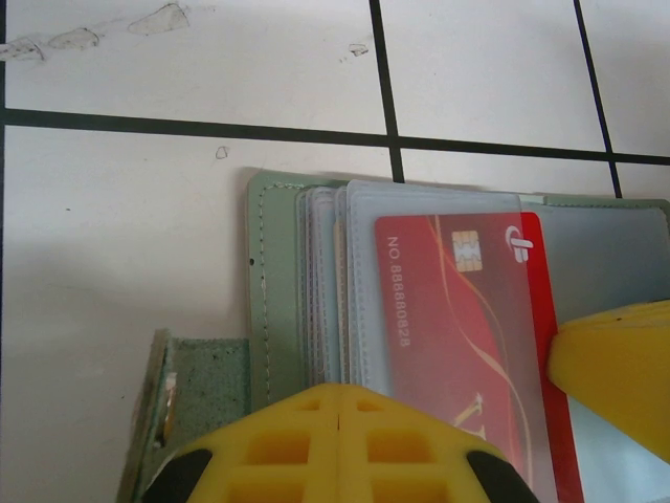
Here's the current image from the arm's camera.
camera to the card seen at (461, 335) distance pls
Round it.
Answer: Around 11 centimetres.
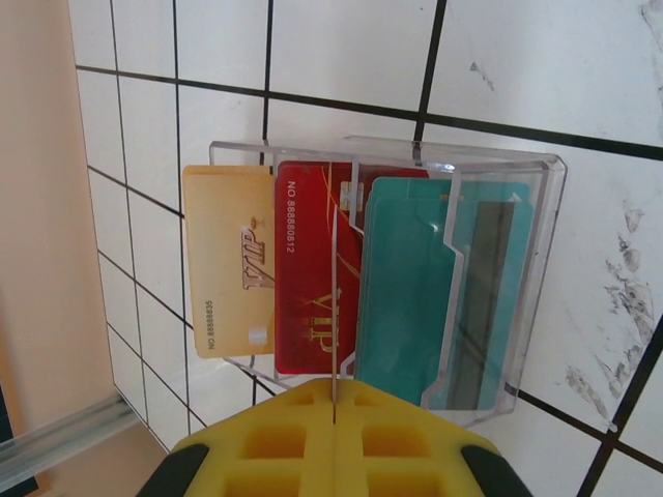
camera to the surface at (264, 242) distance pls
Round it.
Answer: Around 18 centimetres.
